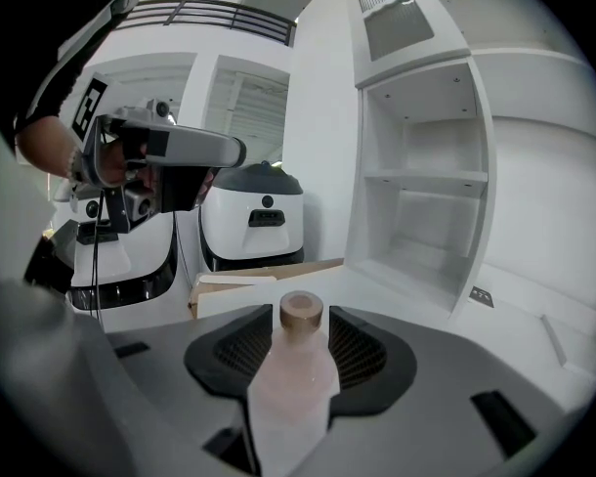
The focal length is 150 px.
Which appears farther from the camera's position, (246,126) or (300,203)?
(246,126)

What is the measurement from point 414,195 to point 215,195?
0.754 meters

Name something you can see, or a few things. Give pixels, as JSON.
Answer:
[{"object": "small corked bottle", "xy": [300, 373]}]

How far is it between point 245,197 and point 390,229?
1.859 feet

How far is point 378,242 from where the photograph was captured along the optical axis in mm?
440

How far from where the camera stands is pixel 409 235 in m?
0.450

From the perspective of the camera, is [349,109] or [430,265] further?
[349,109]

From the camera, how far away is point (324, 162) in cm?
81.3

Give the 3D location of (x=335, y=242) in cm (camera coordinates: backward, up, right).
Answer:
(-77.8, -2.4, 20.3)

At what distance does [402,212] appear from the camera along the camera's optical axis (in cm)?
46.8

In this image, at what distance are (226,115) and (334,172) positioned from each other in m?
2.942

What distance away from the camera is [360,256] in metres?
0.405

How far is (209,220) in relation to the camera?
57.1cm

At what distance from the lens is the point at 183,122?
827mm

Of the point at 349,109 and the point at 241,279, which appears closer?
the point at 241,279

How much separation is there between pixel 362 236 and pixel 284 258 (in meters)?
0.436

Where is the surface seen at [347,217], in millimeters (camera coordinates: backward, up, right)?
(-697, 104, 243)

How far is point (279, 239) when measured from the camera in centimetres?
69.8
